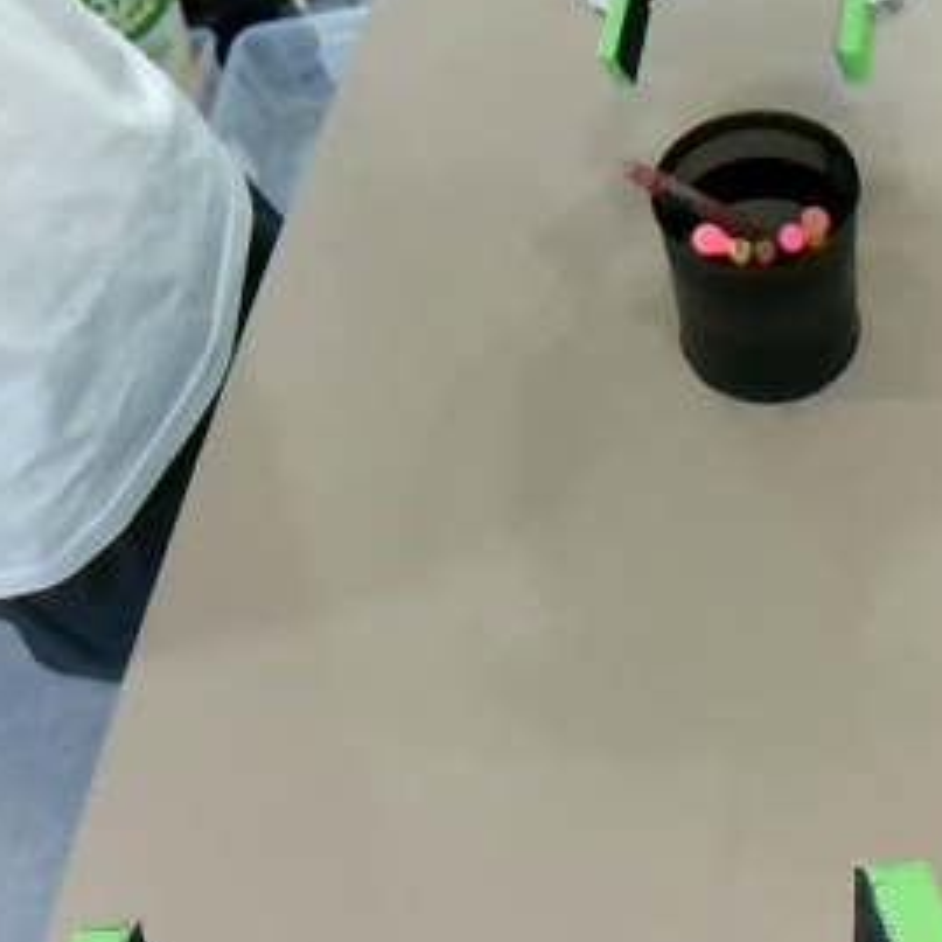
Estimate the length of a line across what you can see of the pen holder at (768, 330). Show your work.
Real size ≈ 12.3 cm
Edges: (758, 113), (758, 400)
Size in pixels = 400 − 113 = 287 px
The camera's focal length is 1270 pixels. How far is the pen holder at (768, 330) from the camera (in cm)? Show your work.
Depth = focal length × real size / size in pixels = 1270 × 12.3 / 287 = 54.4 cm
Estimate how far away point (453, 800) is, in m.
0.513
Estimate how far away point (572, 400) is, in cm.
57.5
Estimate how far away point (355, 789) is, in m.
0.524
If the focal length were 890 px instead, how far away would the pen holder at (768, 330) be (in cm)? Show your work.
Depth = focal length × real size / size in pixels = 890 × 12.3 / 287 = 38.1 cm
